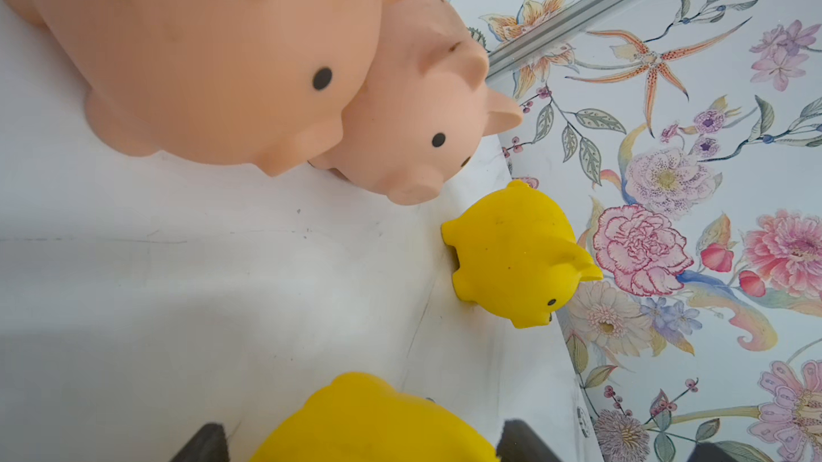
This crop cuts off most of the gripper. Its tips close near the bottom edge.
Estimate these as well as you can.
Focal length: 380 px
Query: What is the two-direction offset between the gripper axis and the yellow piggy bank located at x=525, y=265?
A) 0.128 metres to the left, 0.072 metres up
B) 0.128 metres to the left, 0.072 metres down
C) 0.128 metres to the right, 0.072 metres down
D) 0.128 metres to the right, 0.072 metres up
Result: C) 0.128 metres to the right, 0.072 metres down
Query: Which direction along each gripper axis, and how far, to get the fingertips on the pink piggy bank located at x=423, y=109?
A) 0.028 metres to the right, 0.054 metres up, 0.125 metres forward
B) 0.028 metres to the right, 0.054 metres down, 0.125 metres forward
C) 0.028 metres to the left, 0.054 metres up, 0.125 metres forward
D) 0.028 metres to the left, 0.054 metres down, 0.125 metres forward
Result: A) 0.028 metres to the right, 0.054 metres up, 0.125 metres forward
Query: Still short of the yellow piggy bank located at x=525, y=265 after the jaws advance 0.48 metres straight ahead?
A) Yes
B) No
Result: B) No
